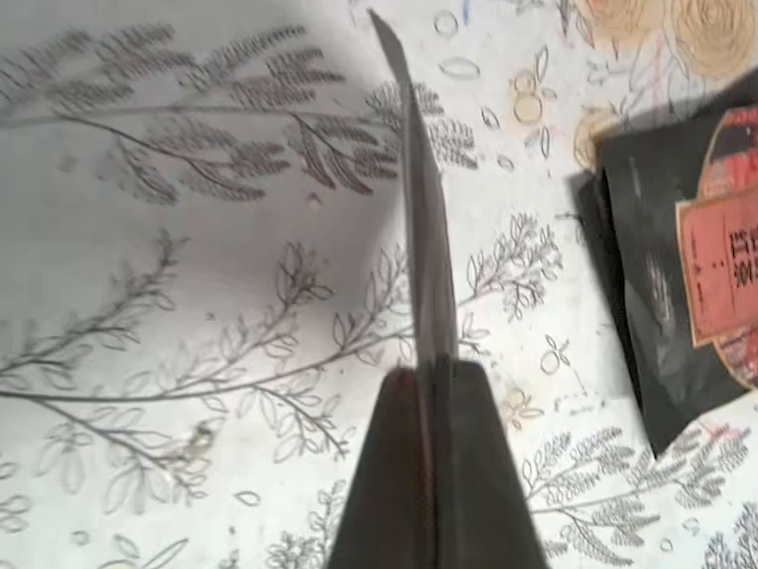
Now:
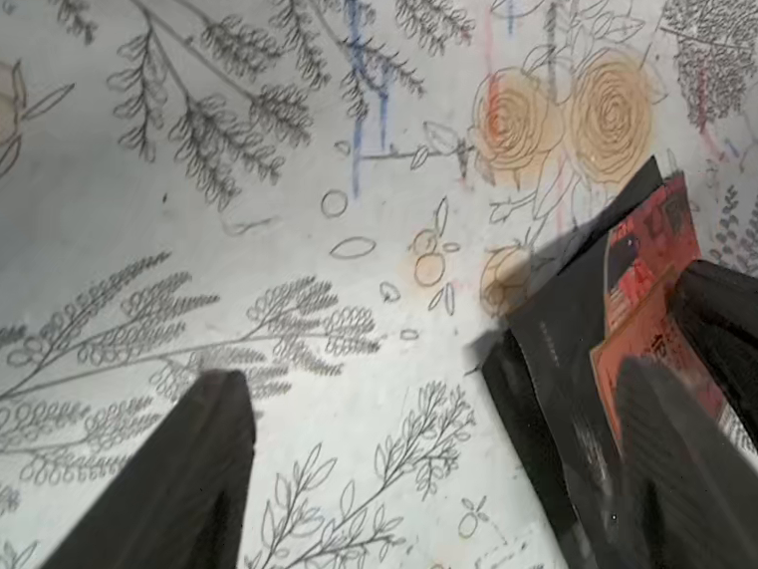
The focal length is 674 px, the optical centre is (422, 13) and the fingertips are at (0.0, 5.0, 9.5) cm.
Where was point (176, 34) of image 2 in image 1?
out of view
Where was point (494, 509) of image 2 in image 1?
[576, 356]
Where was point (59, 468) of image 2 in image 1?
[208, 182]
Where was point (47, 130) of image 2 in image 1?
out of view
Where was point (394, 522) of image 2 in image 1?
[481, 333]
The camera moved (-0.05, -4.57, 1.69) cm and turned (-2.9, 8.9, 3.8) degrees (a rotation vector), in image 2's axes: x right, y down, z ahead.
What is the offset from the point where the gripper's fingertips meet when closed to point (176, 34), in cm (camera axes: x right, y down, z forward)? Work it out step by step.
Match in image 1: out of view, so can't triangulate
Depth ≈ 13.3 cm
Right of the camera = (x − centre x) × depth / focal length = (176 − 422) × 13.3 / 674 = -4.9 cm
Down from the camera = (y − centre y) × depth / focal length = (34 − 13) × 13.3 / 674 = 0.4 cm
Offset = (right, down, depth) − fingertips = (-4.9, 0.4, 13.3) − (0.0, 5.0, 9.5) = (-4.9, -4.6, 3.8) cm
Between the fingers? no
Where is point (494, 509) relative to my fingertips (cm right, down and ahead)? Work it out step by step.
Match in image 1: (576, 356)
Lens distortion: small
Without the rotation = (576, 356) rotated by (2.9, -8.9, -3.8) degrees = (487, 299)
Parallax in y = 299 − 509 = -210 px
Pixels from centre = 299 − 13 = 286 px
Depth = (focal length × move down − pixels from centre × move ahead) / parallax = (674 × (-4.57) − 286 × 1.69) / (-210) = (-3080.18 − 483.34) / (-210) = -3563.52 / (-210) = 17.0 cm
Right of the camera ≈ 1.8 cm
Down from the camera ≈ 11.7 cm
Offset = (right, down, depth) − fingertips = (1.8, 11.7, 17.0) − (0.0, 5.0, 9.5) = (1.8, 6.7, 7.5) cm
Between the fingers? no
